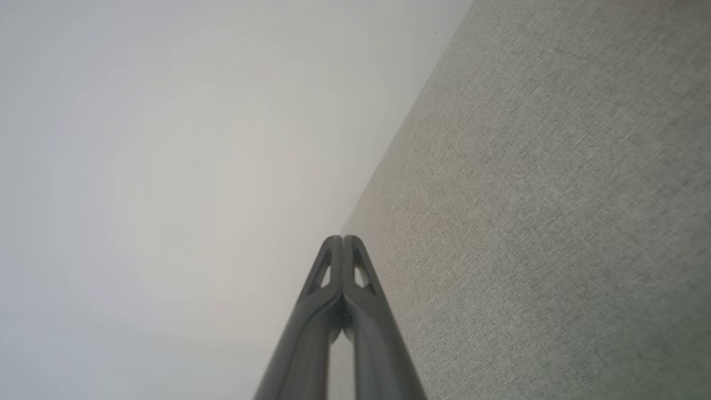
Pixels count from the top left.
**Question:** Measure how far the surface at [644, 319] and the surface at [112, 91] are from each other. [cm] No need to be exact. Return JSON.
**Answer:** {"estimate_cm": 69}

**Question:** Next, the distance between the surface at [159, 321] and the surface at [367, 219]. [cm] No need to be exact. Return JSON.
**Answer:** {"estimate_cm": 74}

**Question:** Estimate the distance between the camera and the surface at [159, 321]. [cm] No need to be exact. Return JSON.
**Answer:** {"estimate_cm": 82}

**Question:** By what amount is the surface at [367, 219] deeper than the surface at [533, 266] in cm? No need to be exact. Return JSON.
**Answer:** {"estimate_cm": 22}

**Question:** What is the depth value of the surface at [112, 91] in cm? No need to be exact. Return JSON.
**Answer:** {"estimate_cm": 51}

